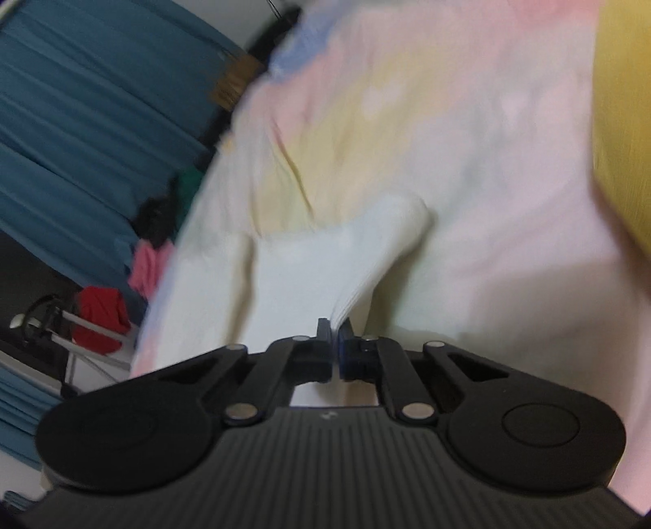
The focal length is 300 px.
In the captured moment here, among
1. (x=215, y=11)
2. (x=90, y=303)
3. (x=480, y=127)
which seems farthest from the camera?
(x=215, y=11)

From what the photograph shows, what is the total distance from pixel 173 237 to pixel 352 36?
1.087 metres

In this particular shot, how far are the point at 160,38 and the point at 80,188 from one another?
3.087 ft

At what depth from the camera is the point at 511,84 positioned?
0.172 m

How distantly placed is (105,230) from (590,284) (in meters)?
1.730

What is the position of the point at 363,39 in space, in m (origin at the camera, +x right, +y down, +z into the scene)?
(0.047, -0.324, 0.367)

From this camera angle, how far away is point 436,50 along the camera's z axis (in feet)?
0.803

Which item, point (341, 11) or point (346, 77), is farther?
point (341, 11)

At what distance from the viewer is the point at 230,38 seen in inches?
55.54

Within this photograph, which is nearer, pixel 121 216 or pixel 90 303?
pixel 90 303

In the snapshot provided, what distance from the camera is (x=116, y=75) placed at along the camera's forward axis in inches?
42.89

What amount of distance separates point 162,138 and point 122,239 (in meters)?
0.570

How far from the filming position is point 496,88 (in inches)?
7.15

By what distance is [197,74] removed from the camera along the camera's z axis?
136.0 centimetres

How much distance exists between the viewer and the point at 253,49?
1.246 metres

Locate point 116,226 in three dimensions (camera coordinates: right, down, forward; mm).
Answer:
(-1119, -160, 1276)

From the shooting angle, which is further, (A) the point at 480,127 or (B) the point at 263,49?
(B) the point at 263,49

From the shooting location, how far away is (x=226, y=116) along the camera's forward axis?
4.912 ft

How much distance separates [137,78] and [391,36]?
156.2 cm

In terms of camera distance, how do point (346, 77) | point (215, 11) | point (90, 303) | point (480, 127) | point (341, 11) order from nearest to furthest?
point (480, 127) < point (346, 77) < point (341, 11) < point (90, 303) < point (215, 11)

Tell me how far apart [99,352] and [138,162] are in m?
0.967

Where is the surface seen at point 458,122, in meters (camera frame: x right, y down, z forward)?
(0.095, -0.102, 0.201)

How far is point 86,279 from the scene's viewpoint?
1.176m
